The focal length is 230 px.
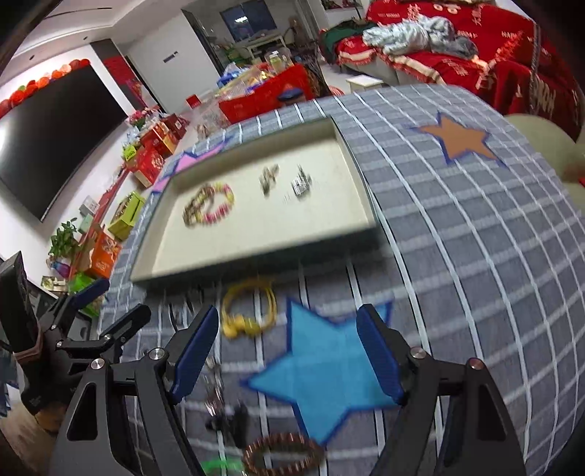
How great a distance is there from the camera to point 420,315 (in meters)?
0.14

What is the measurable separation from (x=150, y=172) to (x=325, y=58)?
2365mm

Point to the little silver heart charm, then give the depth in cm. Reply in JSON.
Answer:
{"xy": [302, 181], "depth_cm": 25.8}

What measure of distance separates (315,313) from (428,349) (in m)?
0.10

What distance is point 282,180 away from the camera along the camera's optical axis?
0.27 meters

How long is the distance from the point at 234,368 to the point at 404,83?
5.333ft

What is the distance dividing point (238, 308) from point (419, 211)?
196 mm

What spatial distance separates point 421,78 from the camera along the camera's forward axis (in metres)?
0.76

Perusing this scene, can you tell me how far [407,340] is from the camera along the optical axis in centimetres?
13.7

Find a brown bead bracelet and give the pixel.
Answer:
(283, 452)

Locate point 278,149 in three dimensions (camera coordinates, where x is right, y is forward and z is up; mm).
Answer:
(-11, 313, 150)

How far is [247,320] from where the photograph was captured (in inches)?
7.29

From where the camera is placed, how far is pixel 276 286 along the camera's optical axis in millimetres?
200

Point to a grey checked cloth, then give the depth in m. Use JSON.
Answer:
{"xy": [475, 238], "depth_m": 0.152}

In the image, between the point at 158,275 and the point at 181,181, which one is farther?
the point at 181,181

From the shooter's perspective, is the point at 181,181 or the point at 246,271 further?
the point at 181,181

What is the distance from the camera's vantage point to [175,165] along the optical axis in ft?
1.50

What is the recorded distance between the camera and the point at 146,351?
0.21 metres

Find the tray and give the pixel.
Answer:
[256,249]

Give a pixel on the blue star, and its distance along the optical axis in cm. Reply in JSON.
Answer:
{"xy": [325, 370], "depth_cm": 14.8}

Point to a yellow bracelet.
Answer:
(249,311)

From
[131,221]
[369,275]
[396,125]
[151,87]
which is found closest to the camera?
[369,275]

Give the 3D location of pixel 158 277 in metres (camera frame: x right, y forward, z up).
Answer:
(-0.140, 0.216, -0.029)
